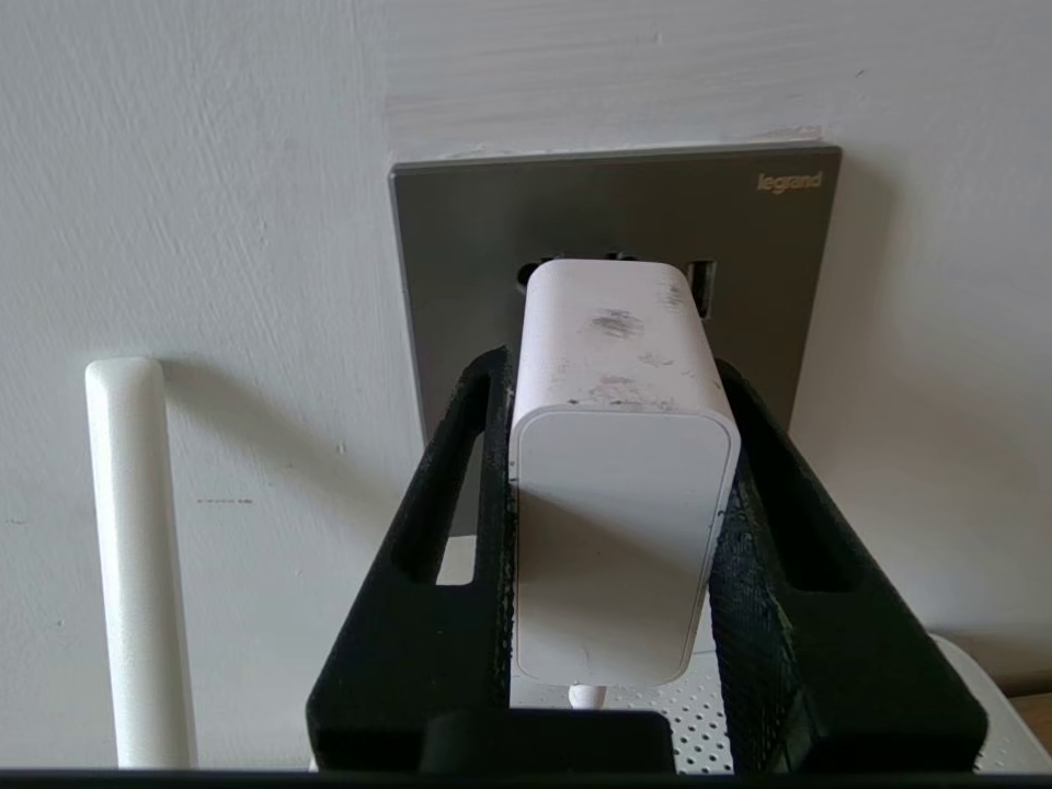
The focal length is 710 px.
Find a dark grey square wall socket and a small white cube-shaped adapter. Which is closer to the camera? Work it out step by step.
Dark grey square wall socket: at (717, 212), depth ≈ 14.0 cm
Small white cube-shaped adapter: at (624, 434), depth ≈ 9.2 cm
Depths: 9.2 < 14.0
Answer: small white cube-shaped adapter
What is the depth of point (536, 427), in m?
0.091
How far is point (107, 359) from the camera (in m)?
0.148
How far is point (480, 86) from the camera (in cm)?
13.3
